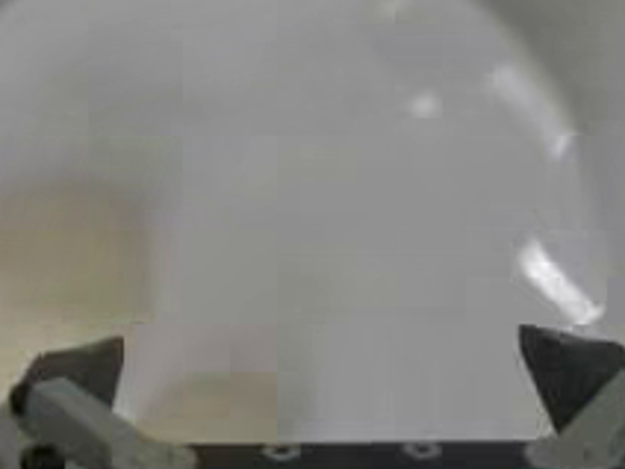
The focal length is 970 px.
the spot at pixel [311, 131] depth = 41.6 centimetres.
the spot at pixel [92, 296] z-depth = 39.6 centimetres.
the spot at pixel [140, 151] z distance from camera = 39.3 centimetres.
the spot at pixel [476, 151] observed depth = 43.3 centimetres.
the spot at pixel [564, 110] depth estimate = 42.5 centimetres.
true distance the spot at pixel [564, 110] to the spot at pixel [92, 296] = 21.6 centimetres.
